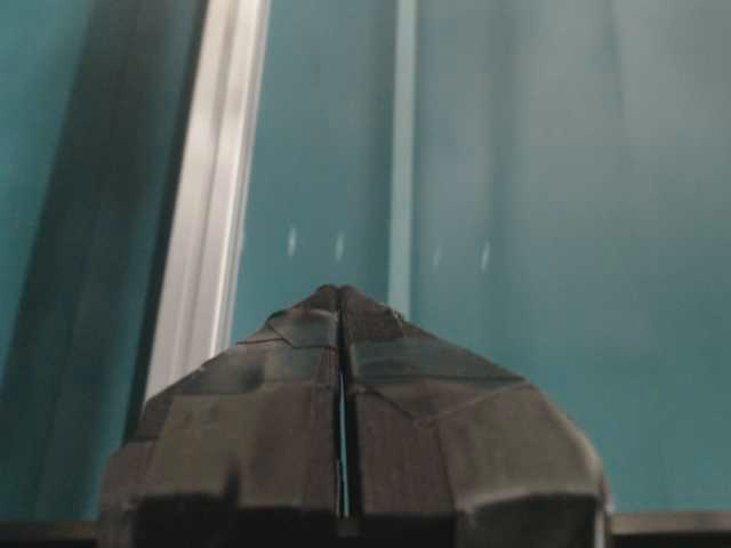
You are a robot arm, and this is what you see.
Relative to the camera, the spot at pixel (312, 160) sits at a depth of 47 centimetres.
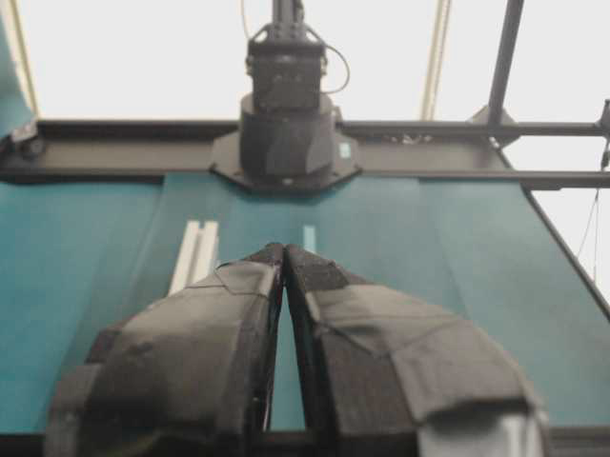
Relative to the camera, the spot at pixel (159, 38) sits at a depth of 109 centimetres.
